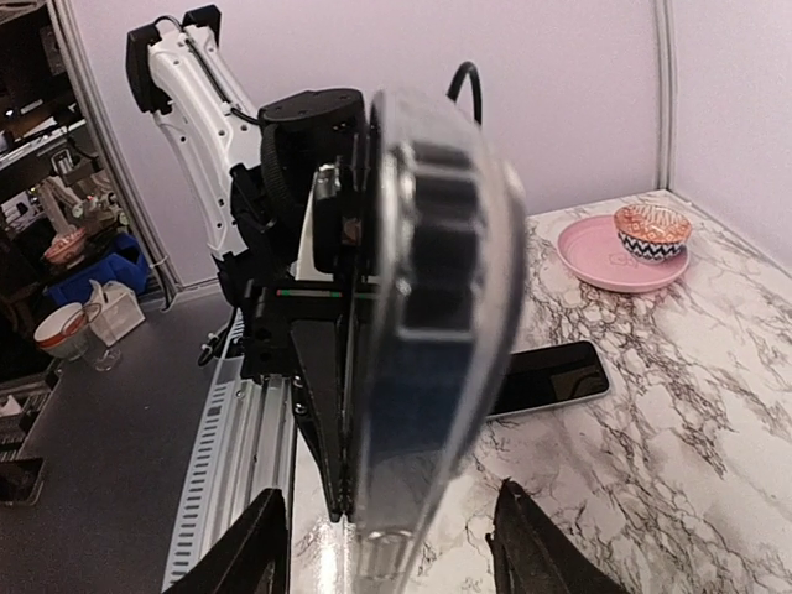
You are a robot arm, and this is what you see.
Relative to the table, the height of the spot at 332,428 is 0.217 metres.
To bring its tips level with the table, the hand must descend 0.244 metres.
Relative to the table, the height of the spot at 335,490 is 0.205 metres.
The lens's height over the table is 0.337 metres.
